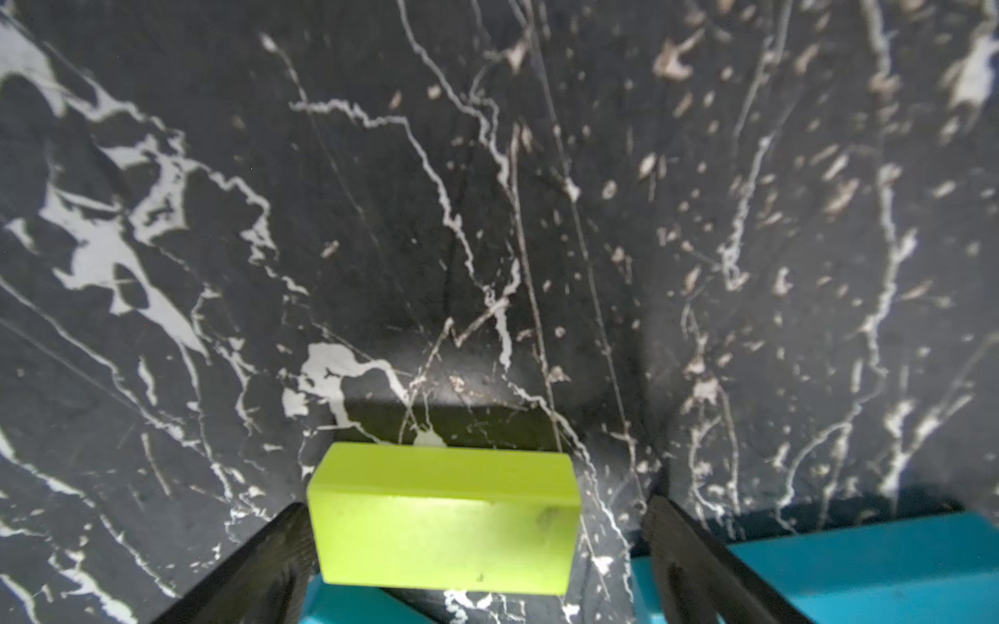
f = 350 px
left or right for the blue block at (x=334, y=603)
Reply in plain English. Relative to my fingers, the blue block at (x=334, y=603) is on my left.
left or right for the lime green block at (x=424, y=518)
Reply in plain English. Relative to my fingers, the lime green block at (x=424, y=518) is on my left.
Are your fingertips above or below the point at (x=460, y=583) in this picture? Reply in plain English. The fingertips appear above the point at (x=460, y=583) in the picture.
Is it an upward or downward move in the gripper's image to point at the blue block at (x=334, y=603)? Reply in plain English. In the wrist camera image, pointing straight at the blue block at (x=334, y=603) requires the gripper to move down.
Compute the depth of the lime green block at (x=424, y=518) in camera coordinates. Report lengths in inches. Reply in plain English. The lime green block at (x=424, y=518) has a depth from the camera of 3.1 inches.
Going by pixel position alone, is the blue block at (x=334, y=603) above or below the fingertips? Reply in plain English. In the camera image, the blue block at (x=334, y=603) is below the fingertips.
